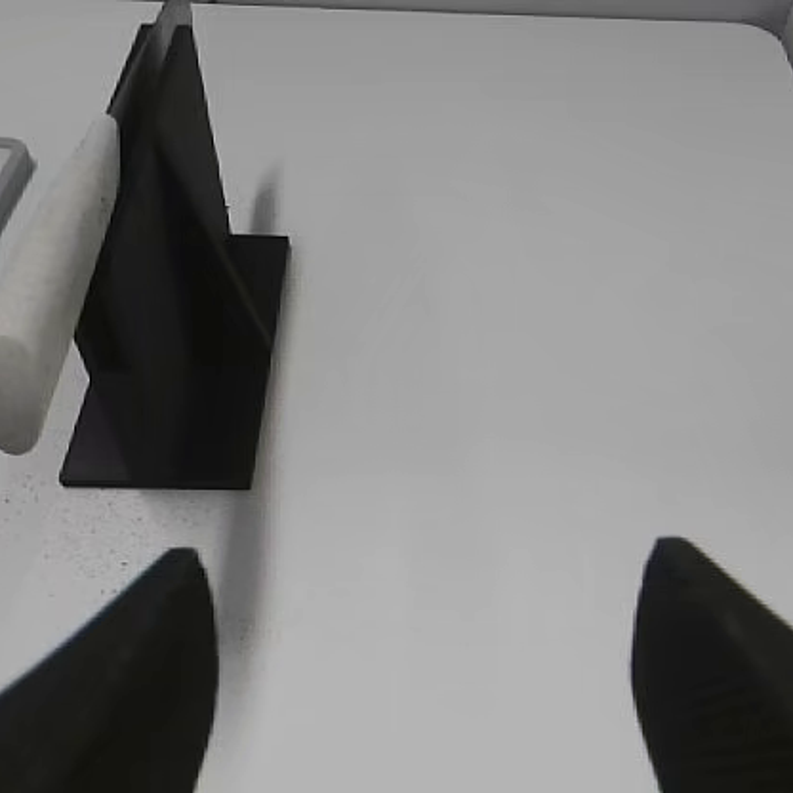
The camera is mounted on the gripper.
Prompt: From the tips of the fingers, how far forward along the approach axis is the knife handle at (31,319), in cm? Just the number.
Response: 14.2

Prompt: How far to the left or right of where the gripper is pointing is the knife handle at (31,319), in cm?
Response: 10.3 to the left

